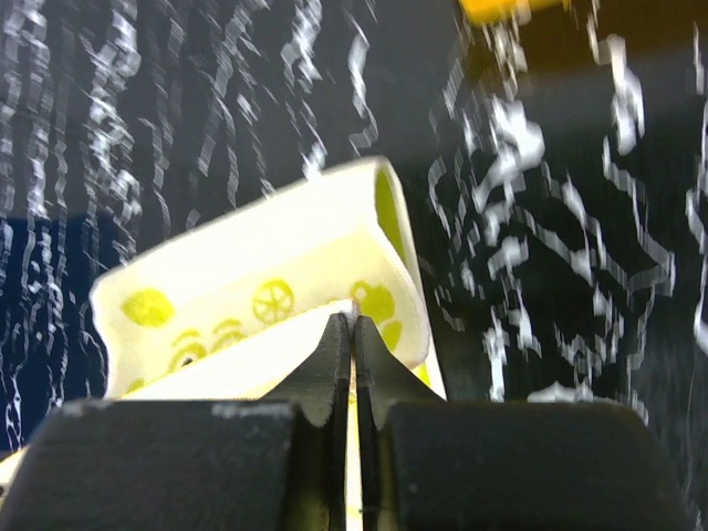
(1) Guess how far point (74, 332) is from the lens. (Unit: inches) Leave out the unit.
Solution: 15.0
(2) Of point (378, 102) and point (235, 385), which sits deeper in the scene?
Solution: point (378, 102)
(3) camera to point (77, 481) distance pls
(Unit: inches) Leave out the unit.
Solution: 1.2
